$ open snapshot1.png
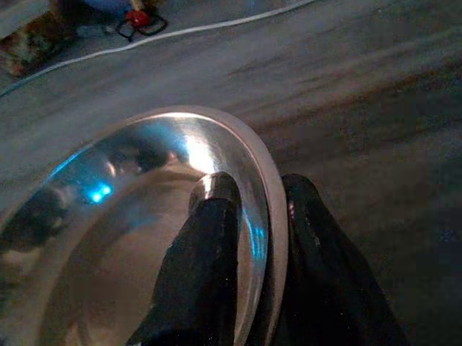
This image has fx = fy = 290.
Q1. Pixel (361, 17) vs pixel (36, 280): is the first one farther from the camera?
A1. yep

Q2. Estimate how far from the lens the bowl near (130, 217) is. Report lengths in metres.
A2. 0.163 m

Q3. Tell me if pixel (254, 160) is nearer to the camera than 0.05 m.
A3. nope

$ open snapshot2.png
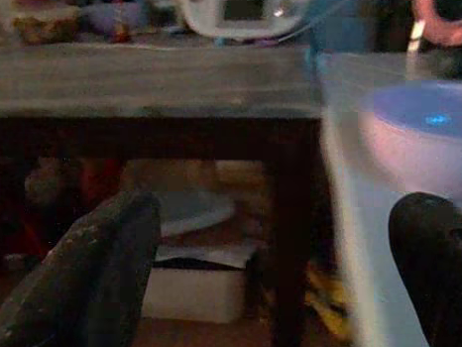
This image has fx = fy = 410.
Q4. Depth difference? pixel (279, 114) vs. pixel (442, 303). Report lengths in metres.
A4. 0.428 m

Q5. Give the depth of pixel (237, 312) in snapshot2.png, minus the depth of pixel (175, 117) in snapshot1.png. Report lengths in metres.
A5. 0.851 m

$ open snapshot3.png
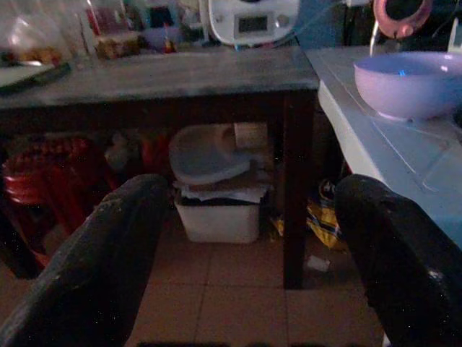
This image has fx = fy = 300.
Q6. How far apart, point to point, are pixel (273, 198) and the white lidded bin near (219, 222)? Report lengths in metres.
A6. 0.208 m

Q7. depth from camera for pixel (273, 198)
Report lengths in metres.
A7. 1.032 m

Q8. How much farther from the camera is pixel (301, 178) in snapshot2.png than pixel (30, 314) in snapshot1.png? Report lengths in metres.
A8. 0.409 m

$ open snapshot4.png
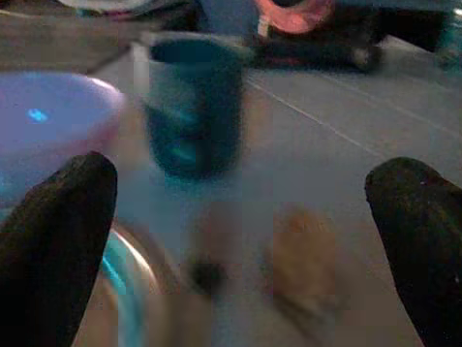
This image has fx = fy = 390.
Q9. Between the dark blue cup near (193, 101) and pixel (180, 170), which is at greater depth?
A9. pixel (180, 170)

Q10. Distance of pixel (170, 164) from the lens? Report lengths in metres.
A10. 0.266 m

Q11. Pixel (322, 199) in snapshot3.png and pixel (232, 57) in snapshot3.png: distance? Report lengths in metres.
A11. 0.529 m

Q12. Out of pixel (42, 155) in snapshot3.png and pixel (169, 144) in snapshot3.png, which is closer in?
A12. pixel (42, 155) in snapshot3.png

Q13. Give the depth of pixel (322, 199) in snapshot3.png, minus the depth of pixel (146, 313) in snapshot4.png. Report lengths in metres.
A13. 0.801 m

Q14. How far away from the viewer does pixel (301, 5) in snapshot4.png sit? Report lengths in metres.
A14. 0.573 m

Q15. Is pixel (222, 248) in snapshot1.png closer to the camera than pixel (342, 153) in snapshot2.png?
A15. yep

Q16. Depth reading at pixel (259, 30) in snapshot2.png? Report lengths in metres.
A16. 0.792 m

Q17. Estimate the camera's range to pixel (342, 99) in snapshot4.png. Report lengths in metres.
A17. 0.429 m

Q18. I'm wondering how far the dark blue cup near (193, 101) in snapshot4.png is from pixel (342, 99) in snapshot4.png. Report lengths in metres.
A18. 0.249 m

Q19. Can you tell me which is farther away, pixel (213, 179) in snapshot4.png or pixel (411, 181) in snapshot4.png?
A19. pixel (213, 179) in snapshot4.png

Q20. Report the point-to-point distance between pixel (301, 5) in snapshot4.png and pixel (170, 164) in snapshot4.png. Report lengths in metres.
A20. 0.418 m

